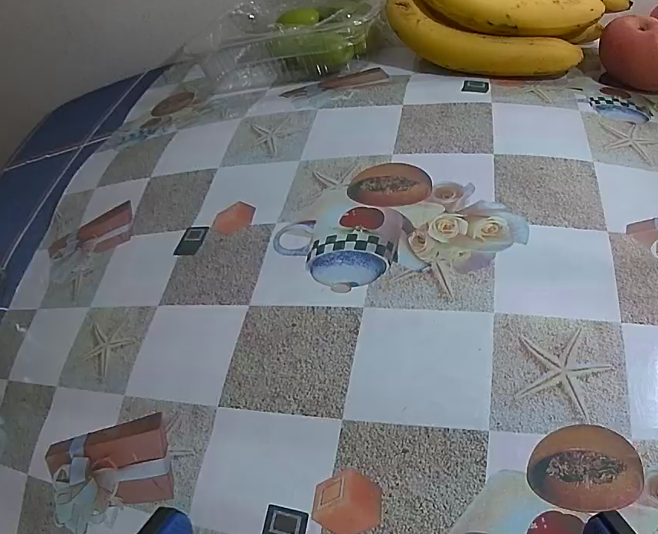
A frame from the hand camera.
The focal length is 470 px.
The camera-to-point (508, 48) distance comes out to 33.1 cm.
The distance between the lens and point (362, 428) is 19.9 cm.
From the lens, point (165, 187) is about 35.8 cm away.
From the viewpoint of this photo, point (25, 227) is 41.5 cm away.
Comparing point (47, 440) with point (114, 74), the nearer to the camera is point (47, 440).
